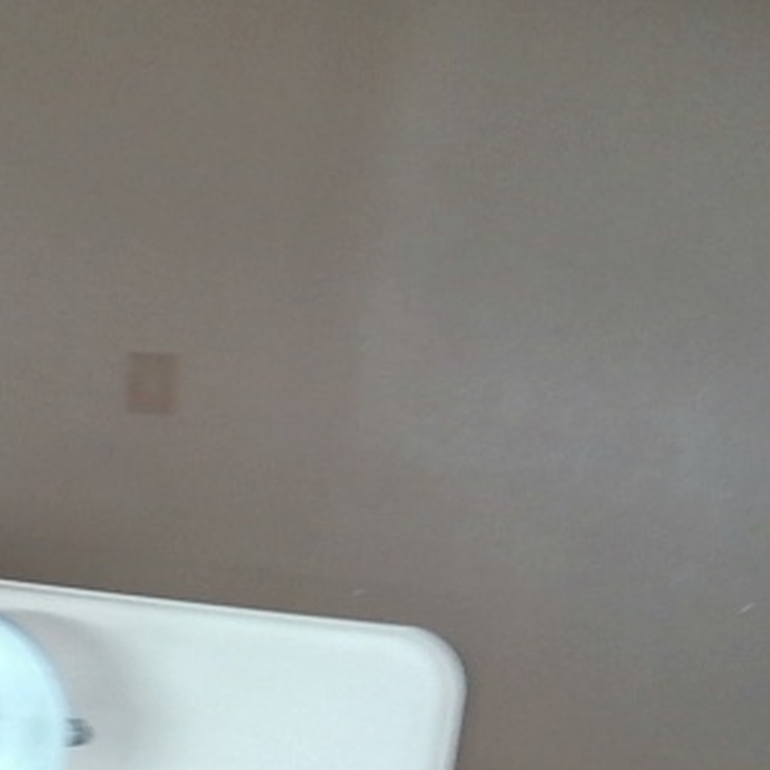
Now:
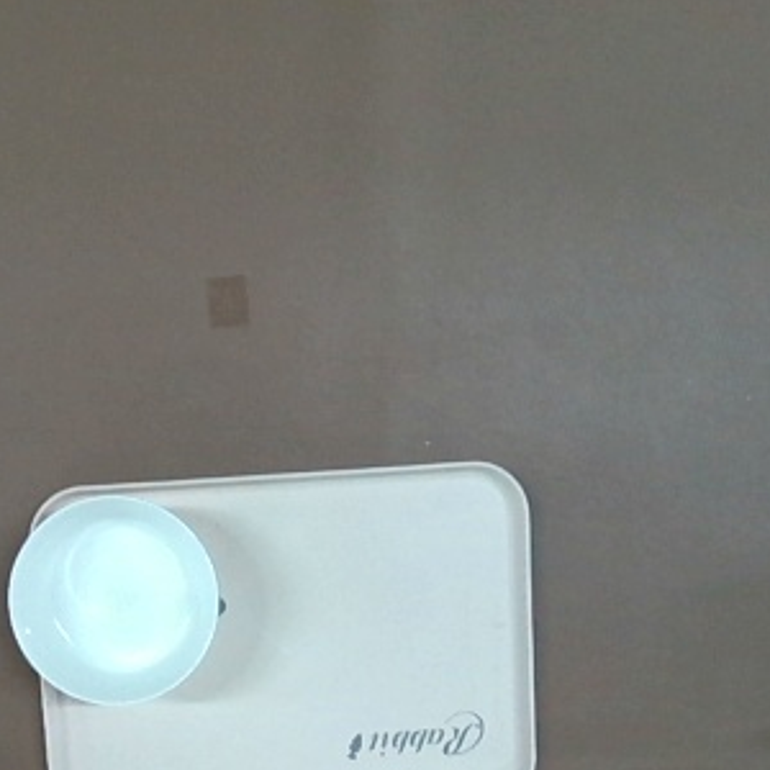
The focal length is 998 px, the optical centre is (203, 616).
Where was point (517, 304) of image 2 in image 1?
[494, 449]
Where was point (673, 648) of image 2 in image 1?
out of view
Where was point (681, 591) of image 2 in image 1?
out of view
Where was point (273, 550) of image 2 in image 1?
[155, 683]
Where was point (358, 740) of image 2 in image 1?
out of view
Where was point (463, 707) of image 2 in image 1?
out of view
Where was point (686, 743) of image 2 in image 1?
out of view
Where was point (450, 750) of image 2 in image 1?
out of view
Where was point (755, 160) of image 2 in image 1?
out of view
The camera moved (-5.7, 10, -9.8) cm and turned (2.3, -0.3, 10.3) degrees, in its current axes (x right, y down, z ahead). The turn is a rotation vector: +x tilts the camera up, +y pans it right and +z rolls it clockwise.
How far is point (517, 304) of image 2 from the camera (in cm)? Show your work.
Same point in image 1: (494, 449)
Lens distortion: small
Without the rotation = (494, 449) rotated by (-2.3, 0.3, -10.3) degrees = (467, 440)
Shift in y = 440 − 304 = 136 px
Pixels from centre = 440 − 616 = -176 px
Depth = (focal length × move down − pixels from centre × move ahead) ÷ shift = (998 × 10 − (-176) × (-9.8)) ÷ 136 = (9980 − 1724.8) ÷ 136 = 8255.2 ÷ 136 = 60.7 cm
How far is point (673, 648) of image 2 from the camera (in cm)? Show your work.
Same point in image 1: out of view, so can't triangulate
Depth by eye ≈ 62.3 cm
